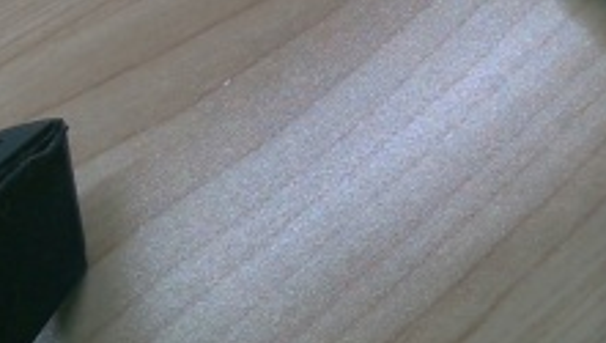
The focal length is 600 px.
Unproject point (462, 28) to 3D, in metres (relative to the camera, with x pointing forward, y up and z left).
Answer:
(0.111, 0.027, -0.030)

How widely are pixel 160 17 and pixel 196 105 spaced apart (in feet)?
0.068

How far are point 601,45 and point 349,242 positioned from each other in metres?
0.061

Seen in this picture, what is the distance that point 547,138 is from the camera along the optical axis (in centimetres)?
10.3

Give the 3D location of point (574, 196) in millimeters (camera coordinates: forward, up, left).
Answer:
(99, -4, -46)

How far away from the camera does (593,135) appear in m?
0.102

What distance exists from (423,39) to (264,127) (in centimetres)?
3.4

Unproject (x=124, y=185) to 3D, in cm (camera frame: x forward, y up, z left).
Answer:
(10.3, -0.2, 3.0)

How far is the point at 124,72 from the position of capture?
0.362 feet

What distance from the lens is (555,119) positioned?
104 millimetres

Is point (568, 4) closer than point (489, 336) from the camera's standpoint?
No

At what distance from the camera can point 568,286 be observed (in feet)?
0.307

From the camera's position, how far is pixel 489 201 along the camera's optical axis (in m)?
0.099

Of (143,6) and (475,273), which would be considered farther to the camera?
(143,6)

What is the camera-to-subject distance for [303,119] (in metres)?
0.106

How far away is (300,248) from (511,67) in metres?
0.051

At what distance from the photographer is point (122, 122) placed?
0.107 meters

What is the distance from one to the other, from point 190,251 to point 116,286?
13 mm

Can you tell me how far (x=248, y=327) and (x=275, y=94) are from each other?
4.1 centimetres

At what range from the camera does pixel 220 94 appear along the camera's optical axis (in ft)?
0.355
